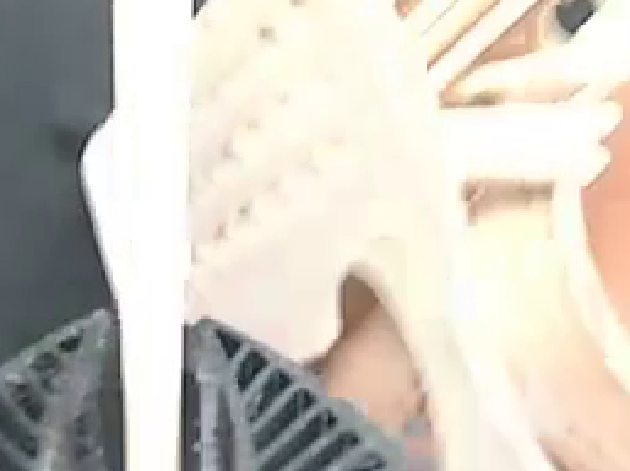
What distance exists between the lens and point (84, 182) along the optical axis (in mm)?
330

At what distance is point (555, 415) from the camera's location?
212mm

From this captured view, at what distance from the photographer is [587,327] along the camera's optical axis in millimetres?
196

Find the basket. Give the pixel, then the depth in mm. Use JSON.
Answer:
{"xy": [295, 182], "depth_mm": 254}

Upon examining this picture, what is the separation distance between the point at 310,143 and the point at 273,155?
0.055ft

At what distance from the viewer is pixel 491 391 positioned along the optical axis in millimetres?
214

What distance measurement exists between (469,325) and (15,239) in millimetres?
153

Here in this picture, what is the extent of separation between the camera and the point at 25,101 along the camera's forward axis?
12.98 inches

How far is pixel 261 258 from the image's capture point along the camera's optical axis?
10.75 inches

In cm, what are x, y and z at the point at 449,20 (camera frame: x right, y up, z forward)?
(3.1, 4.9, 25.4)

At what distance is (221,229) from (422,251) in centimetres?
7.8

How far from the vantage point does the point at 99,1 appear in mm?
352

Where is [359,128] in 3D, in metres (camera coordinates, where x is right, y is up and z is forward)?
(0.009, 0.022, 0.230)

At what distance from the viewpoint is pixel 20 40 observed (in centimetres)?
33.5
